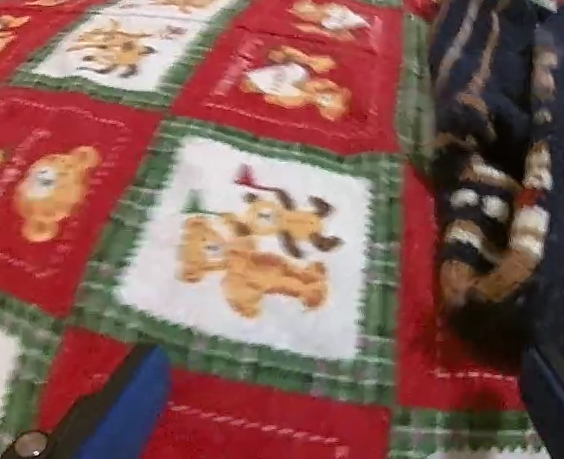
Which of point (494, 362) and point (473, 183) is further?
point (473, 183)

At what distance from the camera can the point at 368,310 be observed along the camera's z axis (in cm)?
13.3

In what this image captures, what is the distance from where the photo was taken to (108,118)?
0.176 metres

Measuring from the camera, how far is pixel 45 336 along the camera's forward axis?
11.9 cm

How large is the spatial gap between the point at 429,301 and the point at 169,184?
0.313 ft

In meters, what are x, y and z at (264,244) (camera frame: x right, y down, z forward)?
(-0.006, 0.005, 0.145)

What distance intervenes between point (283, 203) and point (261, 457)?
8.3 centimetres

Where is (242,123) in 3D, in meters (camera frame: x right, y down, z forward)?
(-0.016, -0.042, 0.180)

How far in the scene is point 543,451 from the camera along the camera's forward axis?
0.345 ft

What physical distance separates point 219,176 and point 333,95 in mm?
71

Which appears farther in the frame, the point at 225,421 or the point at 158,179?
the point at 158,179

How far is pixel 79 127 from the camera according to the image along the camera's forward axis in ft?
0.561

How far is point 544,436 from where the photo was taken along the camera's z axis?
0.086m

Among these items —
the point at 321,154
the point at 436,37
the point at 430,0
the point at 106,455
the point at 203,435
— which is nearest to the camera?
the point at 106,455

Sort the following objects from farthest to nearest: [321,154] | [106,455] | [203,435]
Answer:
1. [321,154]
2. [203,435]
3. [106,455]

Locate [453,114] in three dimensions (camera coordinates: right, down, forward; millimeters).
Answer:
(62, -42, 154)

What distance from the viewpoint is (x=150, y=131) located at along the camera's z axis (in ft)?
0.567

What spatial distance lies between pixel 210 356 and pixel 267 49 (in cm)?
15.8

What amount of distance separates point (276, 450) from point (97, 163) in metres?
0.117

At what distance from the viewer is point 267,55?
21.5 centimetres

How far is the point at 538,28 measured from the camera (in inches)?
8.64

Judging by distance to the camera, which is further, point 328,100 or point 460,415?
point 328,100

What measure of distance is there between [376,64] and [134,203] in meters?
0.142
